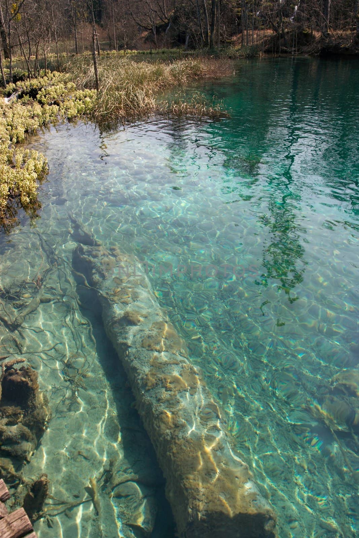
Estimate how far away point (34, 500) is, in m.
2.73
